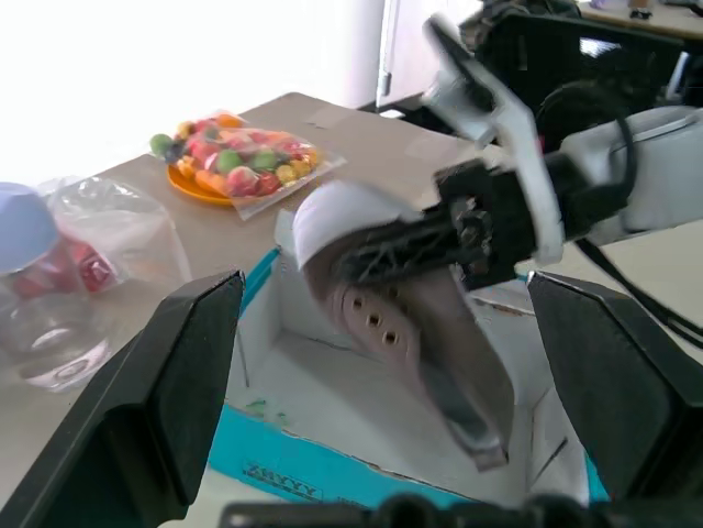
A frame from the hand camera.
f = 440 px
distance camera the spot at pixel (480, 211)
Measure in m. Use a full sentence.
The z-distance from the camera to the spot at pixel (480, 211) is 0.183 metres.
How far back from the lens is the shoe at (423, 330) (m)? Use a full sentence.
From the viewpoint of this photo, the shoe at (423, 330) is 0.184 metres away.
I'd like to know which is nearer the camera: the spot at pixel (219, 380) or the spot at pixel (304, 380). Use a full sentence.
Out of the spot at pixel (219, 380) and the spot at pixel (304, 380), closest to the camera is the spot at pixel (219, 380).
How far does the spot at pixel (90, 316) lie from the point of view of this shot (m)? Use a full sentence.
In camera coordinates, the spot at pixel (90, 316) has a depth of 0.292 metres.
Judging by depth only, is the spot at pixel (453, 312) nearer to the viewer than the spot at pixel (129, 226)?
yes
